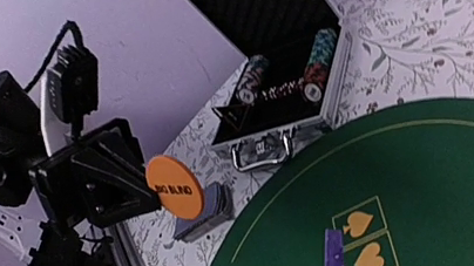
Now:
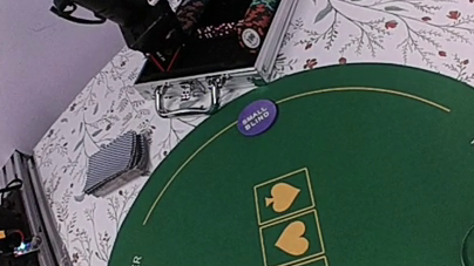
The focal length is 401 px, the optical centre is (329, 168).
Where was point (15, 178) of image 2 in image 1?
[104, 235]
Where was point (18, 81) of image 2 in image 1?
hidden
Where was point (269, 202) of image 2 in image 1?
[346, 229]
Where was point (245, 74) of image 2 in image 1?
[313, 123]
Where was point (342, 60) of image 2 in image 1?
[399, 100]
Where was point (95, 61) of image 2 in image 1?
[173, 126]
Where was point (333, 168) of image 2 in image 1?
[401, 193]
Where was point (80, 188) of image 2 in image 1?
[169, 236]
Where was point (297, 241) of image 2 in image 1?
[374, 260]
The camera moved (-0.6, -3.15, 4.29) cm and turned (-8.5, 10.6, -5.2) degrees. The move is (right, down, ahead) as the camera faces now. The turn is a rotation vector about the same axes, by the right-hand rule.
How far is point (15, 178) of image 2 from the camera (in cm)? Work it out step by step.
Same point in image 1: (104, 235)
Lens distortion: too large to triangulate
Depth ~ 57.0 cm
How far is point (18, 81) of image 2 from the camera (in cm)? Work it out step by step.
Same point in image 1: hidden, so can't triangulate
Depth ~ 57.0 cm
